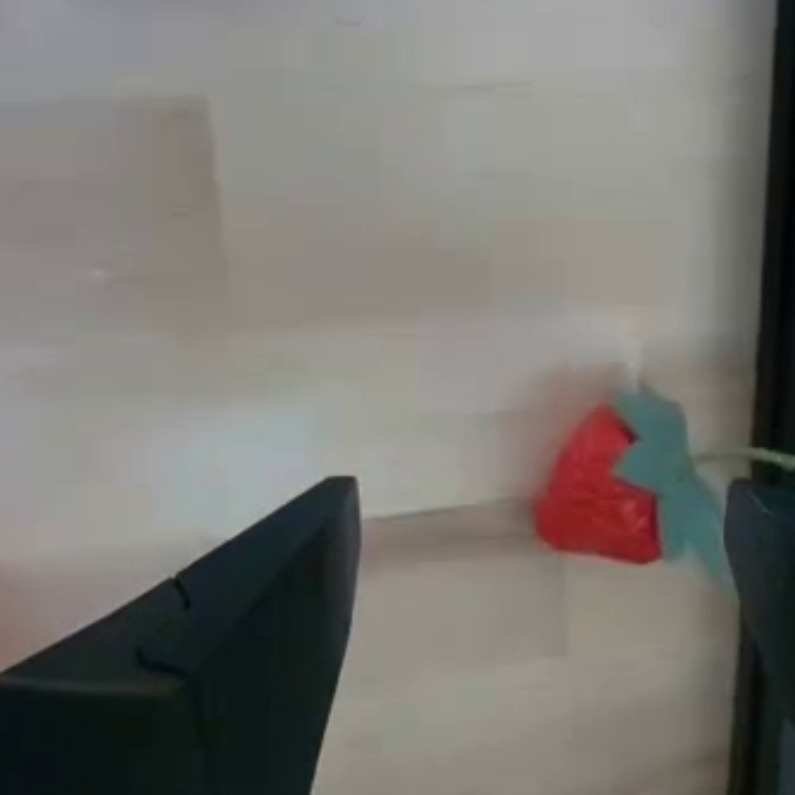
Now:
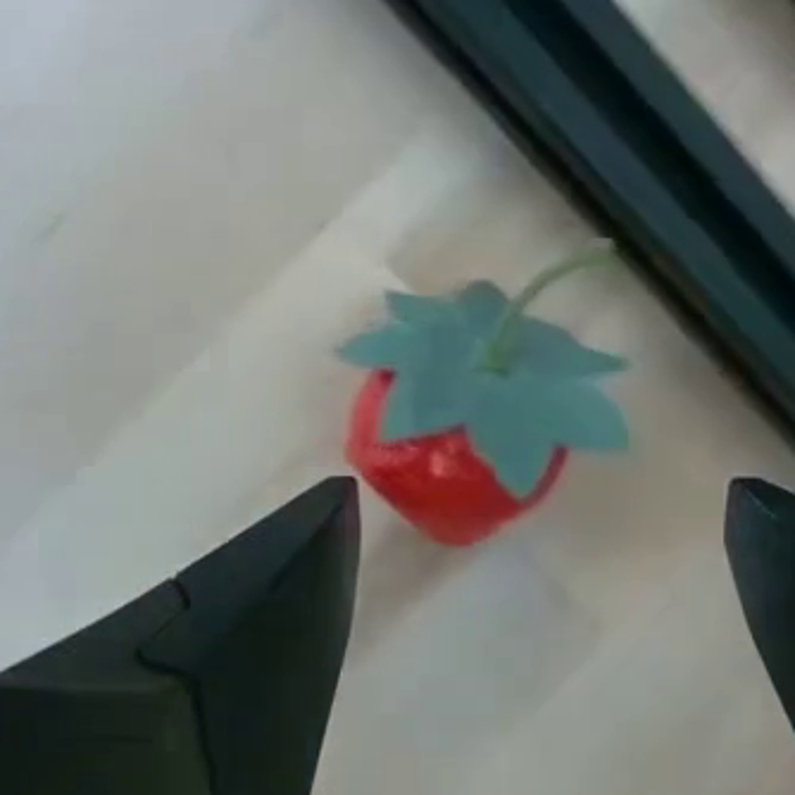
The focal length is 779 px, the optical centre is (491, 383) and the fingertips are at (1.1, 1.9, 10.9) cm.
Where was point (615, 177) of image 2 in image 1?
out of view
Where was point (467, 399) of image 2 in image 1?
[663, 482]
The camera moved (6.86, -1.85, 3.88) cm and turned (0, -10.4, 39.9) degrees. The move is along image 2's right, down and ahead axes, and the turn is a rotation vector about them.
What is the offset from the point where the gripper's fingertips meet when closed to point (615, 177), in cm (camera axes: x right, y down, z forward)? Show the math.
Same point in image 1: out of view, so can't triangulate
Depth ≈ 11.8 cm
Right of the camera = (x - centre x) × depth / focal length = (615 - 491) × 11.8 / 779 = 1.9 cm
Down from the camera = (y - centre y) × depth / focal length = (177 - 383) × 11.8 / 779 = -3.1 cm
From the fingertips = (right, down, depth) - fingertips = (1.9, -3.1, 11.8) - (1.1, 1.9, 10.9) = (0.8, -5.0, 0.9) cm
Would the fingertips close on that exact spot? no
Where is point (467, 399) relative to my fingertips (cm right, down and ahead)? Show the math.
Same point in image 1: (663, 482)
Lens distortion: small
Without the rotation = (663, 482) rotated by (0, 10.4, -39.9) degrees = (834, 297)
Disparity in x = 834 - 467 = 367 px
Pixels from centre = 834 - 491 = 343 px
Depth = (focal length × move right - pixels from centre × move ahead) / disparity = (779 × 6.86 - 343 × 3.88) / 367 = (5343.94 - 1330.84) / 367 = 4013.1 / 367 = 10.9 cm
Right of the camera = (x - centre x) × depth / focal length = (467 - 491) × 10.9 / 779 = -0.3 cm
Down from the camera = (y - centre y) × depth / focal length = (399 - 383) × 10.9 / 779 = 0.2 cm
From the fingertips = (right, down, depth) - fingertips = (-0.3, 0.2, 10.9) - (1.1, 1.9, 10.9) = (-1.4, -1.7, 0.0) cm
Would the fingertips close on that exact spot? maybe
